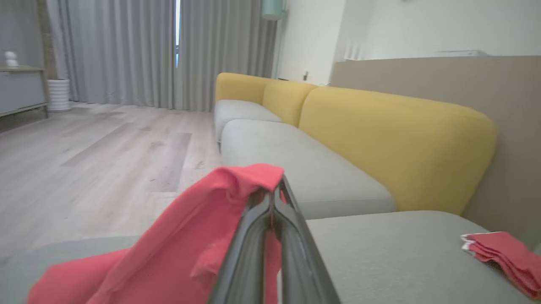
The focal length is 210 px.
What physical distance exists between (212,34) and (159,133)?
1938 millimetres

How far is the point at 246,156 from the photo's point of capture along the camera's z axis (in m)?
0.863

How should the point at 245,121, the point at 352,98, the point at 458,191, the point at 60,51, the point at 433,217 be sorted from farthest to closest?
1. the point at 60,51
2. the point at 245,121
3. the point at 352,98
4. the point at 458,191
5. the point at 433,217

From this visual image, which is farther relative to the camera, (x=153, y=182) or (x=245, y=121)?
(x=245, y=121)

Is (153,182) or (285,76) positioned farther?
(285,76)

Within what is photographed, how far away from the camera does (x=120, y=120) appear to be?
7.525 ft

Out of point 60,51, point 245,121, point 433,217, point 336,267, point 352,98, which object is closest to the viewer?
point 336,267

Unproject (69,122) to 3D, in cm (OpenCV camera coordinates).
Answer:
(-202.5, -38.7, 199.7)

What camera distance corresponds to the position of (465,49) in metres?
1.046

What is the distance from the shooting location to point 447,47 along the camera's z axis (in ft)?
3.723

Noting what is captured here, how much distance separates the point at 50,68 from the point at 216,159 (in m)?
2.327

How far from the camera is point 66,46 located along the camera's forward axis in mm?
2621

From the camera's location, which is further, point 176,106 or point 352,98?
point 176,106

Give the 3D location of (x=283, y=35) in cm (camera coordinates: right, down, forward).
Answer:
(19.3, -184.2, 299.8)

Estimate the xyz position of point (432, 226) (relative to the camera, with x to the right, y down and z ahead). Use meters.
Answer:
(0.415, 0.170, 0.514)

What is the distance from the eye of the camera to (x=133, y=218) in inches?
36.02

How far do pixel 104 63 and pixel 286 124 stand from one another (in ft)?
9.879

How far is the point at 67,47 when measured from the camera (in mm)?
2625

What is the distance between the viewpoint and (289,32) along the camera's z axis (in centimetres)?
280.1

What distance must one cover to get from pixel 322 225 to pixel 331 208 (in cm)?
18.9

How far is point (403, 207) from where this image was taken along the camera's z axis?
769mm

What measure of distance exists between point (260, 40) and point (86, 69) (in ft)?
8.340

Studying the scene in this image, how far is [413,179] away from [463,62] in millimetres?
589
